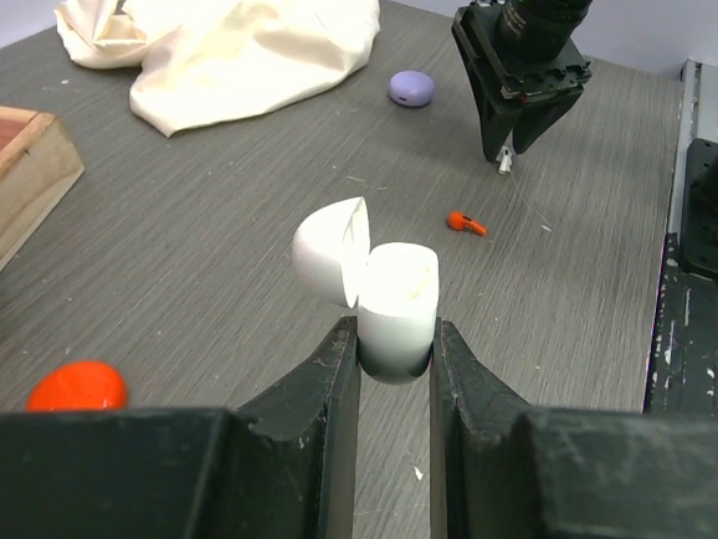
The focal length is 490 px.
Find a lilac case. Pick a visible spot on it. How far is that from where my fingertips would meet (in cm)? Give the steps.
Where the fingertips would meet: pixel (390, 328), depth ≈ 14.9 cm
Lilac case: pixel (410, 86), depth ≈ 50.5 cm
Ahead = object depth − fingertip depth = 50.5 − 14.9 = 35.6 cm
Right of the fingertips ≈ 1.6 cm
Down from the fingertips ≈ -21.2 cm
Total distance = √(ahead² + right² + down²) = √(35.6² + 1.6² + (-21.2)²) = 41.5 cm
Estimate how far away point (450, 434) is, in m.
0.087
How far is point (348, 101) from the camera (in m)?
0.511
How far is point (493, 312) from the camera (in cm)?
34.7
